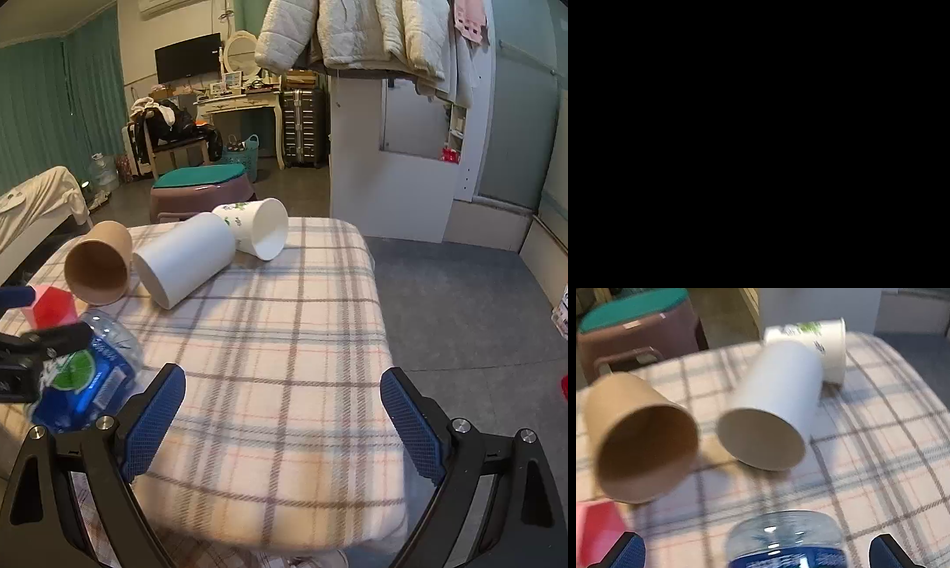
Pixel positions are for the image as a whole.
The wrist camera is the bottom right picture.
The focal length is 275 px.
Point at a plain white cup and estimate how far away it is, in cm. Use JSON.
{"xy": [773, 411], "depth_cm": 17.5}
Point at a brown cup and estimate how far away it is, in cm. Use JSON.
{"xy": [637, 442], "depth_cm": 25.2}
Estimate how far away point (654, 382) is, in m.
0.308
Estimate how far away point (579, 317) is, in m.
1.798
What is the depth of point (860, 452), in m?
0.235
